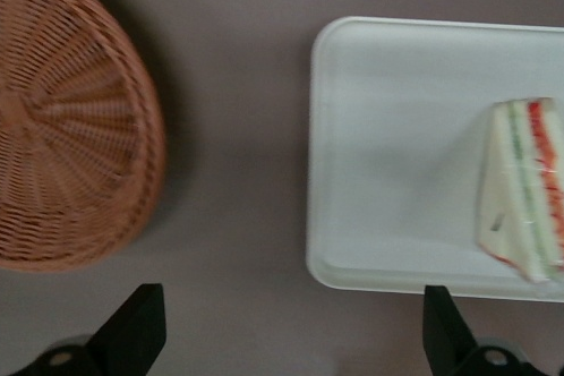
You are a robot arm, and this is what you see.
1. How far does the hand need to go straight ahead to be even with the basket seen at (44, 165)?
25.2 centimeters
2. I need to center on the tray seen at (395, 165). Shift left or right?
right
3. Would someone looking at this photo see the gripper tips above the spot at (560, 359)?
yes
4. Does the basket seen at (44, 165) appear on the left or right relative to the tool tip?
left
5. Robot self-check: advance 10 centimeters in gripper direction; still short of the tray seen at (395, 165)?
yes
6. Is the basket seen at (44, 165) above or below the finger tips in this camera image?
above
